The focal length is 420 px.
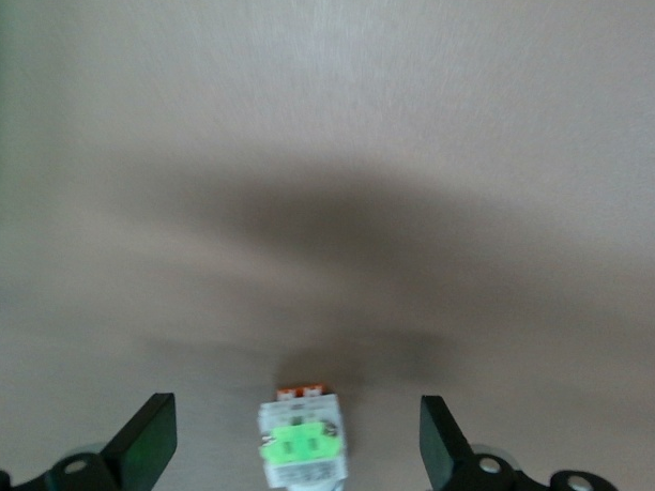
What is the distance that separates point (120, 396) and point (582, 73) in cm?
26.5

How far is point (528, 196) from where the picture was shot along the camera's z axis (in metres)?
0.182

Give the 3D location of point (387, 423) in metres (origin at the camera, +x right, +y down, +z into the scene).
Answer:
(0.033, 0.097, 0.225)

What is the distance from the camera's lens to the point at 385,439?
0.229 m

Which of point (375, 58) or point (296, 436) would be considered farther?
point (296, 436)

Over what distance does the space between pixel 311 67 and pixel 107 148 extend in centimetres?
9.2

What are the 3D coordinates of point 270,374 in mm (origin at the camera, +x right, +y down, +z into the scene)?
(-30, 67, 214)

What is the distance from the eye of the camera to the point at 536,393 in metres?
0.219

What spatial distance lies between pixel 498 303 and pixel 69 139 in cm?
20.7

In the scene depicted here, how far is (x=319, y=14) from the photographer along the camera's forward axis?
0.158 m

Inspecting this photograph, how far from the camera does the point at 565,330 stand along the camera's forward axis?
20.6 centimetres

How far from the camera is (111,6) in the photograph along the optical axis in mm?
156

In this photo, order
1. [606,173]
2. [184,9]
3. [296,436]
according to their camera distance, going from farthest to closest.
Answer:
[296,436]
[606,173]
[184,9]

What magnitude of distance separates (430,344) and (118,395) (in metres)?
0.166

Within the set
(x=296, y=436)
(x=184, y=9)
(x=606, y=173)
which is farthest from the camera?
(x=296, y=436)

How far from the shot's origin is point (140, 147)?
17.4cm

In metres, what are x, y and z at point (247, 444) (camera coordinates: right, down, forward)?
(-0.045, 0.111, 0.230)

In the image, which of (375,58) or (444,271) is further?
(444,271)

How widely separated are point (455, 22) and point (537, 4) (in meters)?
0.031

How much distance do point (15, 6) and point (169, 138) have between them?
71 mm

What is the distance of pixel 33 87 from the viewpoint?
16.6 cm

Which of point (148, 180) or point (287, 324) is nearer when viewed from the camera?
point (148, 180)

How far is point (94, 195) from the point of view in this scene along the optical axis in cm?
18.1
